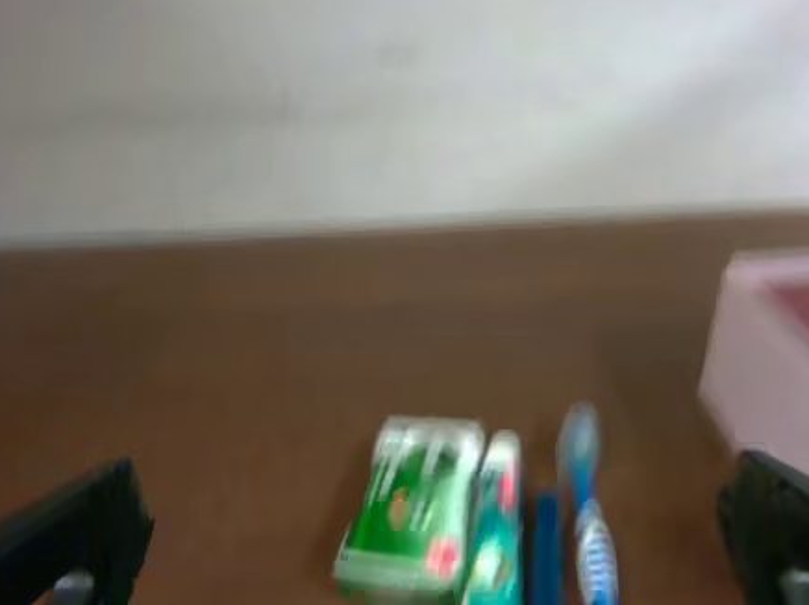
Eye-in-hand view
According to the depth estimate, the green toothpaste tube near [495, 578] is 26.1 cm from the camera.
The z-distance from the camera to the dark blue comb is 28.5 cm.
